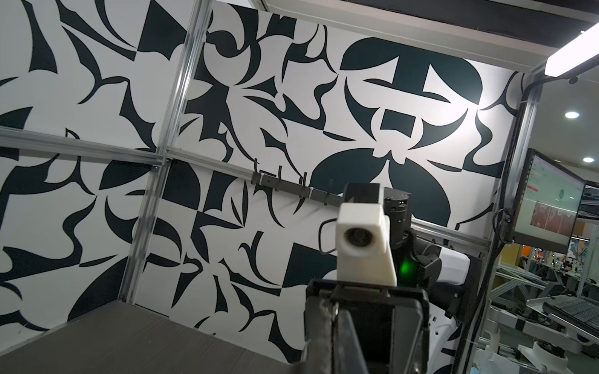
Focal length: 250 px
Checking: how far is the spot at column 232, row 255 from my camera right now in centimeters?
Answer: Along the camera's viewing axis, the spot at column 232, row 255 is 82.6 centimeters out.
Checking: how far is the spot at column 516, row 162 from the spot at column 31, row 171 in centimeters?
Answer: The vector from the spot at column 516, row 162 to the spot at column 31, row 171 has a length of 112.2 centimeters.
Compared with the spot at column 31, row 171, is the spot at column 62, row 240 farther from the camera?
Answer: yes
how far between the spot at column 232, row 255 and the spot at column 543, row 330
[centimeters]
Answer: A straight line from the spot at column 232, row 255 to the spot at column 543, row 330 would be 87.4 centimeters long.
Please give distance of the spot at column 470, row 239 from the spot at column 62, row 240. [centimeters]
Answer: Straight-line distance, the spot at column 470, row 239 to the spot at column 62, row 240: 103.1 centimeters.
